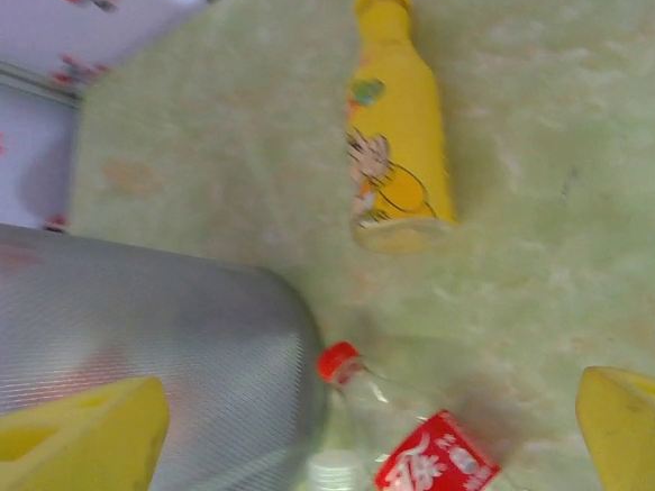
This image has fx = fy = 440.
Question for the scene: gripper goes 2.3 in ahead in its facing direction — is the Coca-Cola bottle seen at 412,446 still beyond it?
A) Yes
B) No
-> A
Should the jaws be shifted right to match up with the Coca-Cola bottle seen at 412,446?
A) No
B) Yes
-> B
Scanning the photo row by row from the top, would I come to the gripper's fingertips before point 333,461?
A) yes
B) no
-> A
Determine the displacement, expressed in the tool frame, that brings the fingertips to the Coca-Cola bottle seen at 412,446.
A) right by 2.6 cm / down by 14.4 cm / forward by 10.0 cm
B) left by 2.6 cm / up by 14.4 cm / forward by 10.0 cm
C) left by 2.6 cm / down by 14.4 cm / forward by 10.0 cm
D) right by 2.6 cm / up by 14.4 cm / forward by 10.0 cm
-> A
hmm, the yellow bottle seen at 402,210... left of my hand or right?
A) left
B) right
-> B
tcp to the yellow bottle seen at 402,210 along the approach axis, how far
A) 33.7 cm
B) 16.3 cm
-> B
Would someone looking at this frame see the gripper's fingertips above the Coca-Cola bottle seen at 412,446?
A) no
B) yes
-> B
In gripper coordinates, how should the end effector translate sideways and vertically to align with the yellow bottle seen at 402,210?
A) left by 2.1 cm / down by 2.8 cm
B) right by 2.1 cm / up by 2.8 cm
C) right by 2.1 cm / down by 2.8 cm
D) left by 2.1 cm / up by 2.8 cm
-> C
